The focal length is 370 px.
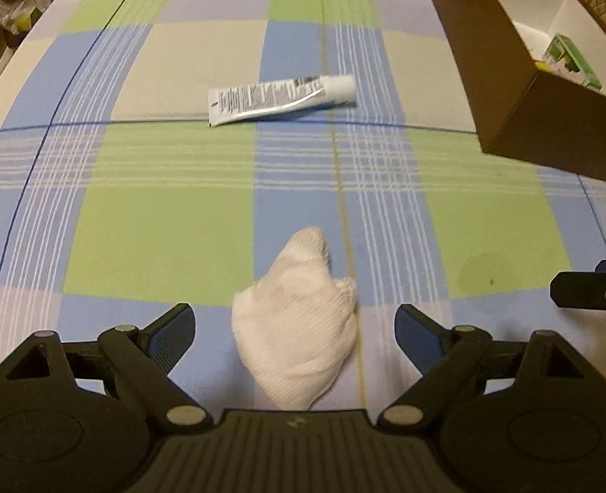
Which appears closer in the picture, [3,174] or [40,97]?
[3,174]

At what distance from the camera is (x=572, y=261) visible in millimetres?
292

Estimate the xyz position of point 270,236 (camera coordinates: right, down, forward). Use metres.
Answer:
(-0.024, -0.007, 0.276)

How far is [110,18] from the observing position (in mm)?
378

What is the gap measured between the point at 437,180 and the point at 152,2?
434 millimetres

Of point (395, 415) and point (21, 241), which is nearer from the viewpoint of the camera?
point (395, 415)

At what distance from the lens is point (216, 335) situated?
0.784ft

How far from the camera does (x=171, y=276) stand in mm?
254

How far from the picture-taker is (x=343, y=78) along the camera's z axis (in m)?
0.318

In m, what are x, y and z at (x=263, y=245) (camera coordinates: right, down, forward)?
(-0.029, -0.001, 0.272)

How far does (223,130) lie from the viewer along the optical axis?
0.316 metres

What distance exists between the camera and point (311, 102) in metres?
0.318

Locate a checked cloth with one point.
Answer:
(166, 222)

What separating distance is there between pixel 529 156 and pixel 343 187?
21.2 centimetres

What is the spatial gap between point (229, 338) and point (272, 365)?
52 millimetres

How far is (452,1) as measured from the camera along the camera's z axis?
39.0cm

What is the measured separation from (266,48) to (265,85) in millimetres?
79

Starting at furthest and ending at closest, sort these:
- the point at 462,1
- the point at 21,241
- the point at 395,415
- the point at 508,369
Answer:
the point at 462,1, the point at 21,241, the point at 508,369, the point at 395,415
